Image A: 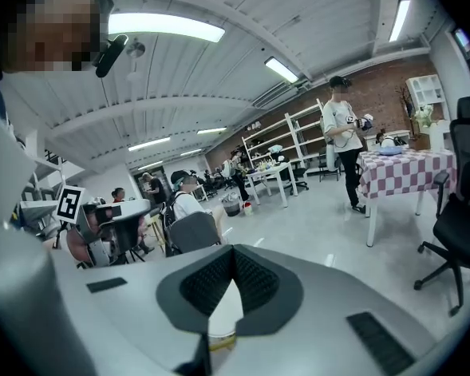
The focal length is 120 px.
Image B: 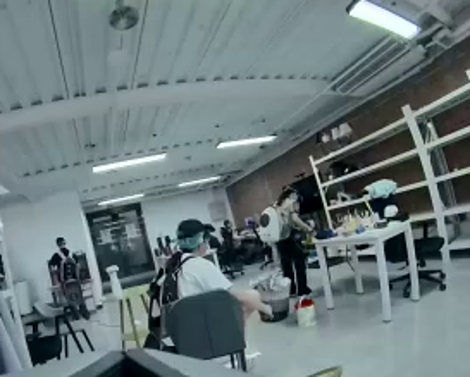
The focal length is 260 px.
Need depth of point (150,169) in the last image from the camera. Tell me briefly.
5.14 m.
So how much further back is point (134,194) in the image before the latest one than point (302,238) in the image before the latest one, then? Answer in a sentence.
It's 2.62 m deeper.
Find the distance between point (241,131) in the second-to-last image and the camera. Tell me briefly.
Around 5.11 m.
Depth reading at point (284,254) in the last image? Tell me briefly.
Roughly 3.57 m.
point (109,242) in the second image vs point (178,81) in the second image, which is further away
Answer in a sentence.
That would be point (109,242) in the second image.
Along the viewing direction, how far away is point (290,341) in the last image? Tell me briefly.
Close to 2.31 m.
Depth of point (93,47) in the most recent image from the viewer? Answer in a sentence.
It's about 2.03 m away.
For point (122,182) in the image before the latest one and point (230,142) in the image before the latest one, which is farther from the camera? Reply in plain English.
Looks like point (230,142) in the image before the latest one.
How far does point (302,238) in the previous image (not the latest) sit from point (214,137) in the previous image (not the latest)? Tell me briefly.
About 5.34 m.
